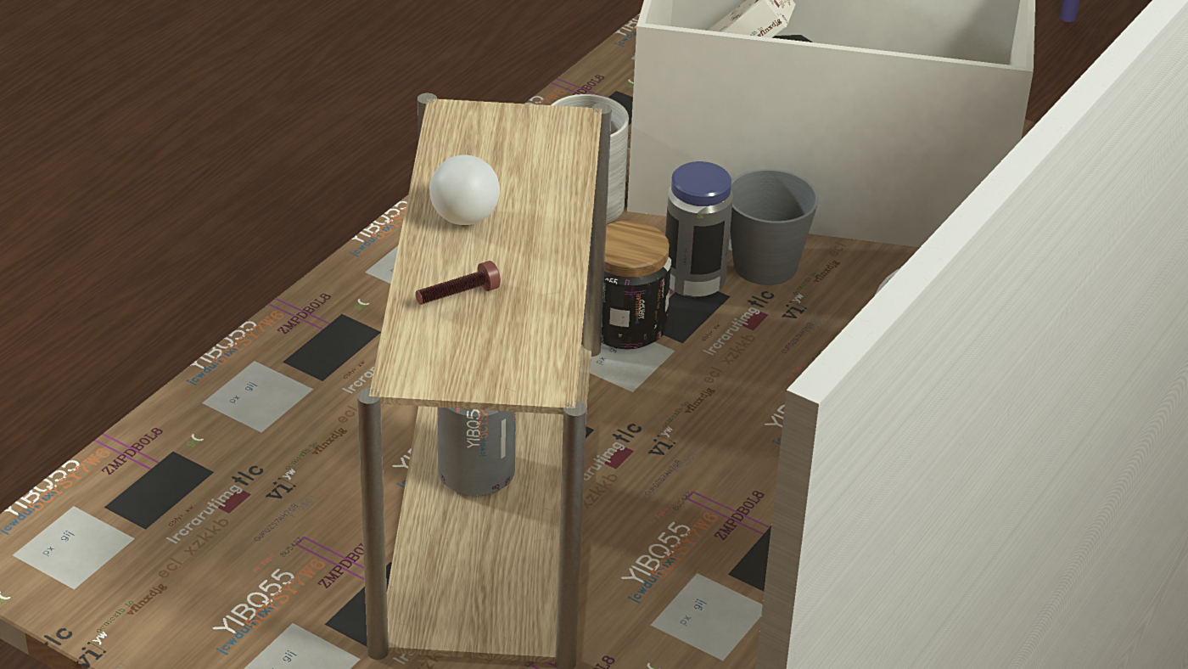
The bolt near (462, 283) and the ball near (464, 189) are 0.09 m apart.
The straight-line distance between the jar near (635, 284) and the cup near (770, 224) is 0.16 m.
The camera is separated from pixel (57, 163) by 3.63 m.
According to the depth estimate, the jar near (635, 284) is 2.16 m from the camera.
